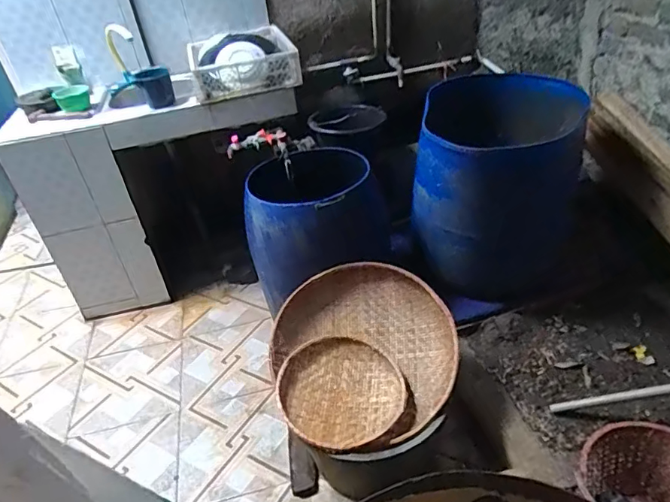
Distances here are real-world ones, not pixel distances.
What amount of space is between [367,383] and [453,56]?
1.727 metres

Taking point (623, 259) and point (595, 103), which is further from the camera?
point (595, 103)

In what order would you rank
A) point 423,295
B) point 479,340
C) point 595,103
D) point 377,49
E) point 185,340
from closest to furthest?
point 423,295, point 479,340, point 595,103, point 185,340, point 377,49

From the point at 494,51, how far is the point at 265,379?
6.066 feet

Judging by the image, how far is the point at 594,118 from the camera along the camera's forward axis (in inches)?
75.10

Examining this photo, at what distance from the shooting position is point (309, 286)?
1.593 meters

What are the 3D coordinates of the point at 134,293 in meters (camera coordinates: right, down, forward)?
(-0.905, 0.193, 2.279)

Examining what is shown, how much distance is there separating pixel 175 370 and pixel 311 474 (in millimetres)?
754

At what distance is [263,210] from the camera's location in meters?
1.600

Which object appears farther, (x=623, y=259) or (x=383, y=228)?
(x=383, y=228)

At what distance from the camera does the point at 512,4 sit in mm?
2226

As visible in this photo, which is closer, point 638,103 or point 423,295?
point 423,295

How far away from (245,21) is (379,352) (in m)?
1.548

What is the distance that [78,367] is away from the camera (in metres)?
2.087

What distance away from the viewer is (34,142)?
71.62 inches

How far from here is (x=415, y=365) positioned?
1.517 m

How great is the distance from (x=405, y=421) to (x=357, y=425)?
13.4cm

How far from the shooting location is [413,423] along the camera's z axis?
137.9 centimetres

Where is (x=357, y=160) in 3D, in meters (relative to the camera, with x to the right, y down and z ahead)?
(0.078, -0.311, 1.728)

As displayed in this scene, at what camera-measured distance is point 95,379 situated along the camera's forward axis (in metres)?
2.009

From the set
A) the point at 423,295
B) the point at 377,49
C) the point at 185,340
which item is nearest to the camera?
the point at 423,295

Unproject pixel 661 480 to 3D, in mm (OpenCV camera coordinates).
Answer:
(765, 539, 1179)

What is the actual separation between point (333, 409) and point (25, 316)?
1.655m
